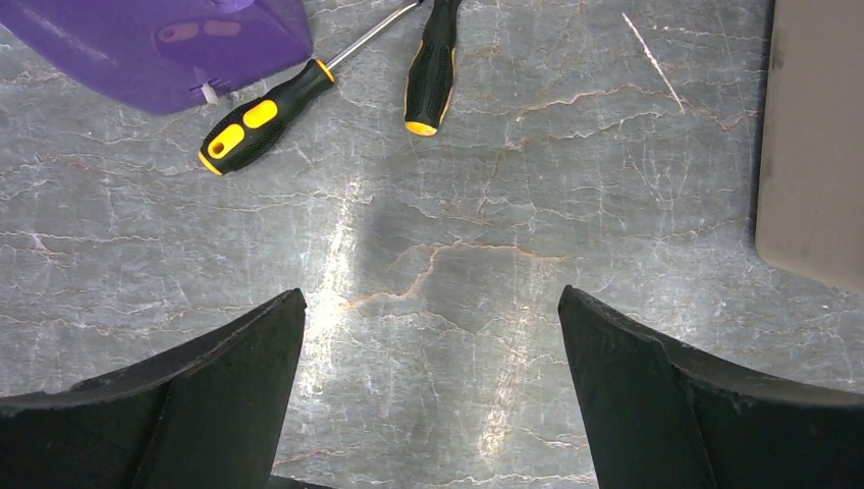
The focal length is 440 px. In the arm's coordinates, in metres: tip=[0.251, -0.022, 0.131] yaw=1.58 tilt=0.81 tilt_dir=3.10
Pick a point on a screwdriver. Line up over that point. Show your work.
Screwdriver: pixel (433, 65)
Where the gripper would land: (425, 262)
Offset right in the image ≈ 0.005 m
Offset up in the image ≈ 0.108 m
Image right, in the arm's axes = (cos(yaw), sin(yaw)) = (cos(1.58), sin(1.58)) = (-0.009, 1.000)
Image up, in the arm's axes = (-sin(yaw), cos(yaw)) = (-1.000, -0.009)
Move = offset right * image right + offset up * image up = 0.005 * (-0.009, 1.000) + 0.108 * (-1.000, -0.009) = (-0.108, 0.004) m
Target = tip + move = (0.251, -0.022) + (-0.108, 0.004) = (0.143, -0.018) m
Distance to move = sqrt((-0.108)^2 + 0.004^2) = 0.108 m
Already lined up (within 0.02 m)? 0.108 >= 0.02, so no
